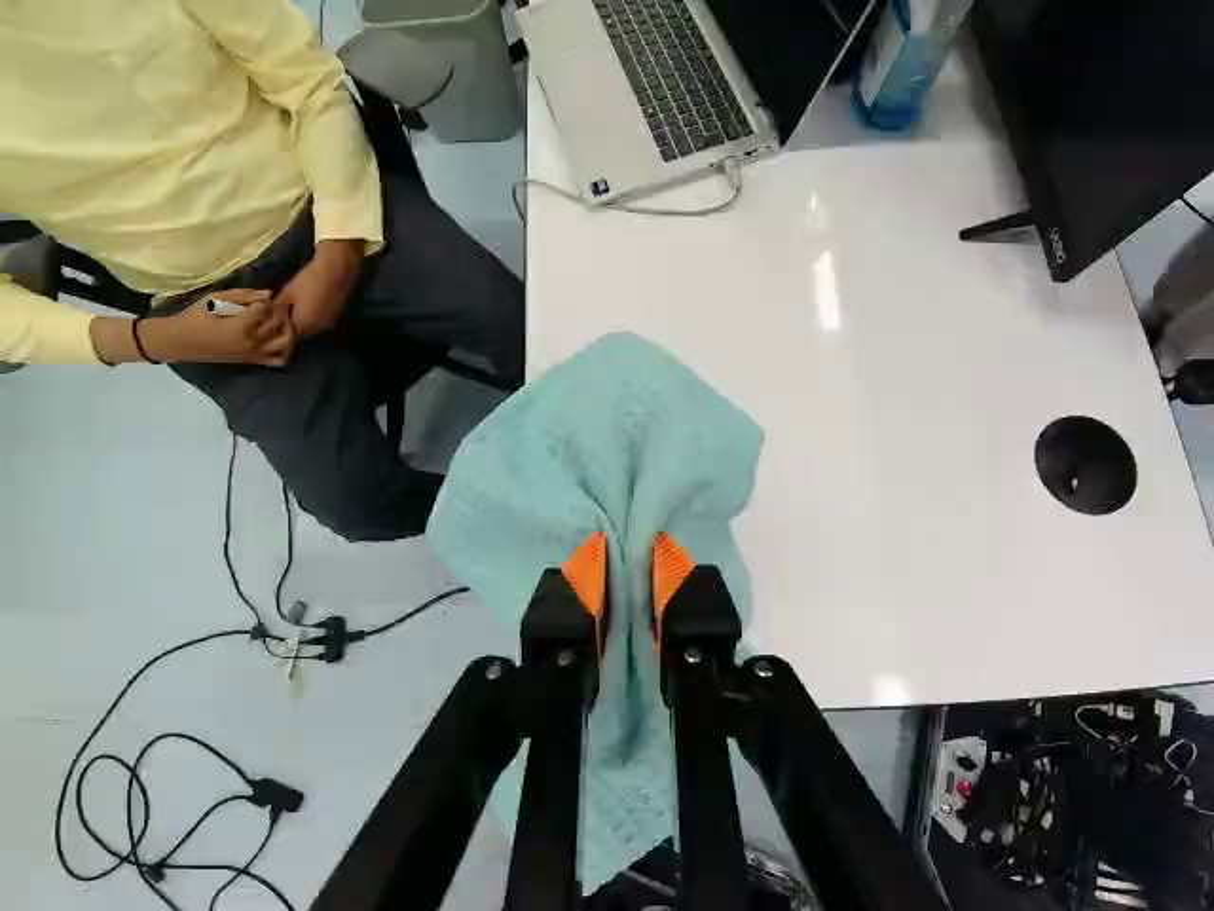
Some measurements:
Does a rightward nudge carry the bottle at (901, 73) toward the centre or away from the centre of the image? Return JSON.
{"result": "away from the centre"}
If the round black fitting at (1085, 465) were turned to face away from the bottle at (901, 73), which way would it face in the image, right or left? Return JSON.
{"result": "right"}
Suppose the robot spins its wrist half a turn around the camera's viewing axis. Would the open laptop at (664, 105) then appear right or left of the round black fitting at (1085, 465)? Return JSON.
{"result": "right"}
